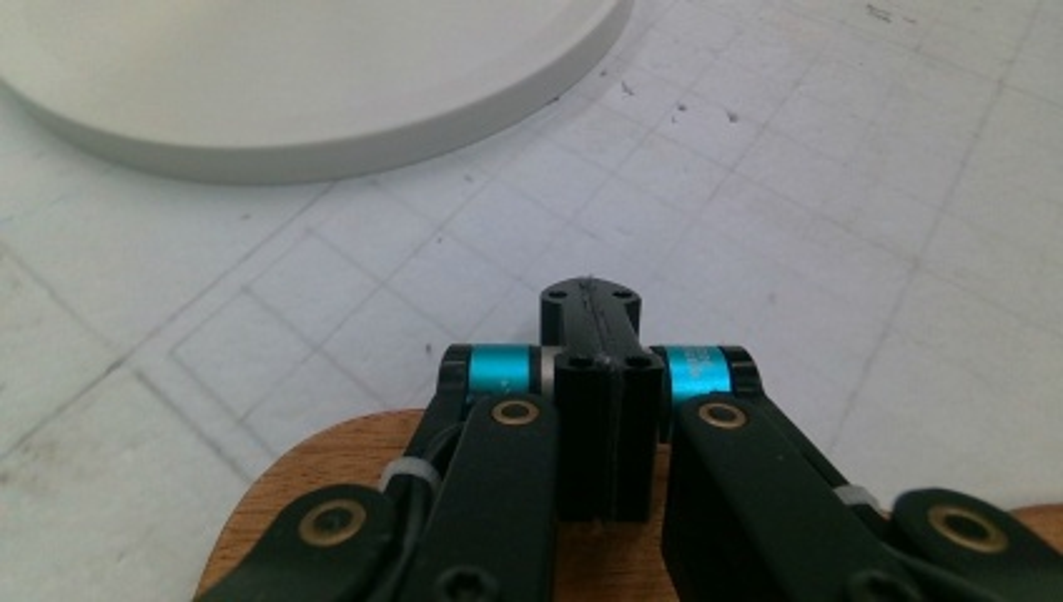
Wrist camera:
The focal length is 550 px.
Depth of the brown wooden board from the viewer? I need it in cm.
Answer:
8.2 centimetres
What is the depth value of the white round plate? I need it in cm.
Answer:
13.7 centimetres
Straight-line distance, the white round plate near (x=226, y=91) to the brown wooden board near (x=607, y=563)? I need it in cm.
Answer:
14.0 centimetres
